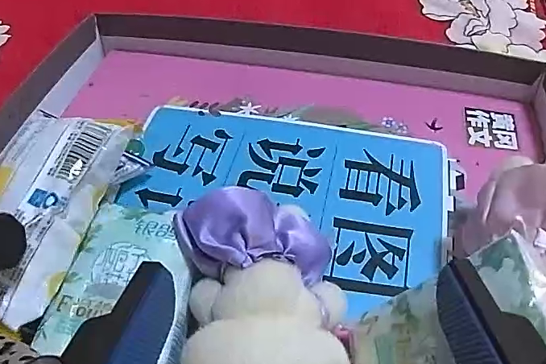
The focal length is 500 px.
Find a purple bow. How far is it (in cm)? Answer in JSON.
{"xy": [231, 225], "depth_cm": 17.7}
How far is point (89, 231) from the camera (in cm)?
18.3
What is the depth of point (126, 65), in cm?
30.9
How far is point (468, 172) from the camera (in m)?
0.251
